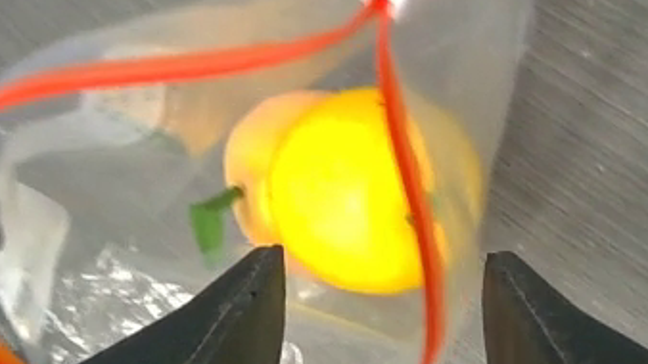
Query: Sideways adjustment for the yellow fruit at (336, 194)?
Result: left by 18 mm
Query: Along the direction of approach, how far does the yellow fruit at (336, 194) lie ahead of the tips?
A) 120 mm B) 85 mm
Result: B
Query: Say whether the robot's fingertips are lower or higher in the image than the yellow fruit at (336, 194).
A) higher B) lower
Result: B
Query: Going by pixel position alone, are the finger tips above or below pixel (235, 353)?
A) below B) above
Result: B
